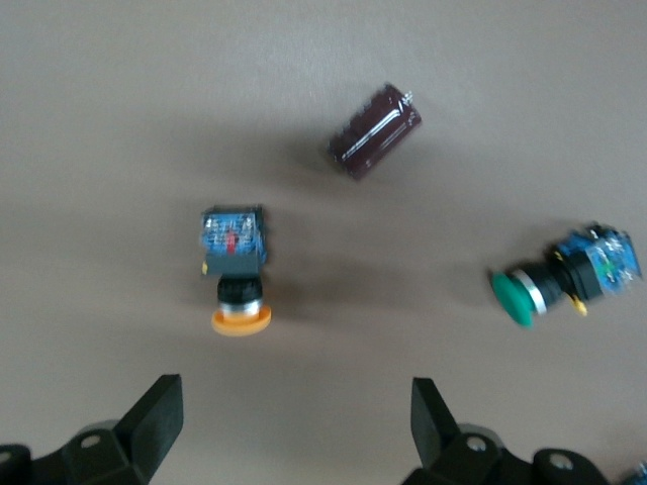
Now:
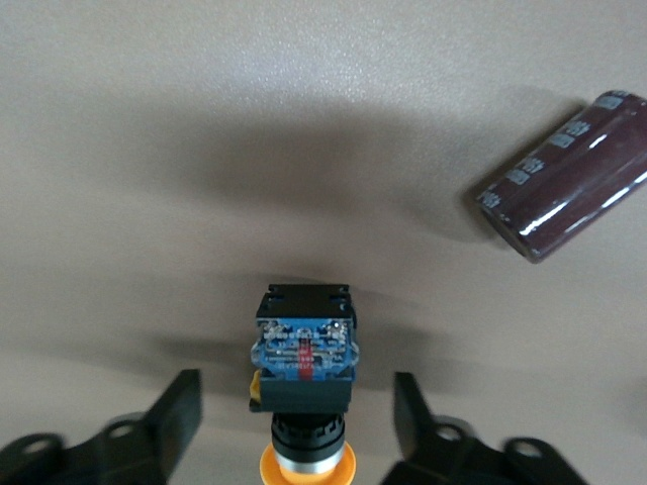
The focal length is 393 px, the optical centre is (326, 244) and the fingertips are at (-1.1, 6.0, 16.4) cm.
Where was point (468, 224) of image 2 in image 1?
[327, 165]
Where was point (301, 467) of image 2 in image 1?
[235, 307]
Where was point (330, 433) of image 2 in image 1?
[250, 288]
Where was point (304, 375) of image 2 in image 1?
[230, 251]
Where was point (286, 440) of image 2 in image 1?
[224, 291]
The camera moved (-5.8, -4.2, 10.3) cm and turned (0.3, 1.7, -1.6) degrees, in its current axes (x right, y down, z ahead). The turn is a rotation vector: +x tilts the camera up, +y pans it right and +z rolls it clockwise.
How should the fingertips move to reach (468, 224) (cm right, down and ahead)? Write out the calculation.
In image 1: (327, 165)
Lens distortion: small
Corrected for the turn = (327, 165) rotated by (-0.3, -1.7, 1.6) degrees = (318, 167)
Shift in x = 318 - 468 = -150 px
Pixels from centre = 318 - 326 = -8 px
Depth = (focal length * move right - pixels from centre * move ahead) / shift = (393 * (-5.8) - (-8) * 10.3) / (-150) = (-2279.4 - (-82.4)) / (-150) = -2197 / (-150) = 14.6 cm
Right of the camera = (x - centre x) * depth / focal length = (468 - 326) * 14.6 / 393 = 5.3 cm
Down from the camera = (y - centre y) * depth / focal length = (224 - 244) * 14.6 / 393 = -0.7 cm
Offset = (right, down, depth) - fingertips = (5.3, -0.7, 14.6) - (-1.1, 6.0, 16.4) = (6.4, -6.7, -1.8) cm
Between the fingers? no
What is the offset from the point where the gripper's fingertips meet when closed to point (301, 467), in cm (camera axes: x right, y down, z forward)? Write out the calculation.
In image 1: (235, 307)
Lens distortion: small
Corrected for the turn = (235, 307) rotated by (-0.3, -1.7, 1.6) degrees = (221, 307)
Shift in y = 307 - 467 = -160 px
Pixels from centre = 307 - 244 = 63 px
Depth = (focal length * move down - pixels from centre * move ahead) / shift = (393 * (-4.2) - 63 * 10.3) / (-160) = (-1650.6 - 648.9) / (-160) = -2299.5 / (-160) = 14.4 cm
Right of the camera = (x - centre x) * depth / focal length = (301 - 326) * 14.4 / 393 = -0.9 cm
Down from the camera = (y - centre y) * depth / focal length = (467 - 244) * 14.4 / 393 = 8.2 cm
Offset = (right, down, depth) - fingertips = (-0.9, 8.2, 14.4) - (-1.1, 6.0, 16.4) = (0.2, 2.2, -2.0) cm
Between the fingers? no
